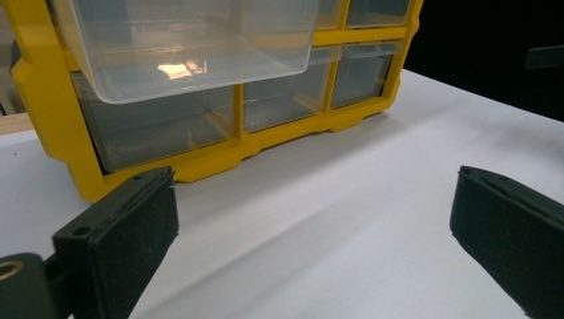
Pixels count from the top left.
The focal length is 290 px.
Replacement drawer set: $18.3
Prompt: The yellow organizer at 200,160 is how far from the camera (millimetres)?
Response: 252 millimeters

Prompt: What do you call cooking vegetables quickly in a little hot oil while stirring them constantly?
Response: Stir-frying

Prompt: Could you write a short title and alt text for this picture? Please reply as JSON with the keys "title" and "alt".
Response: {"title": "Drawer Pulled Open", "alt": "A yellow-framed unit with clear plastic drawers on a white surface, one drawer pulled out, seen between two dark gripper fingers."}

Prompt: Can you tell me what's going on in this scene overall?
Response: A storage unit with a yellow frame and see-through drawers stands on a white surface, and one of its upper drawers is sticking out. Two dark gripper fingers reach in from the left and right edges, and there is a large black area at the upper right.

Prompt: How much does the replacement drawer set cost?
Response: $18.3

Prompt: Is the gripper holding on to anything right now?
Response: No, its fingers are apart with nothing between them.

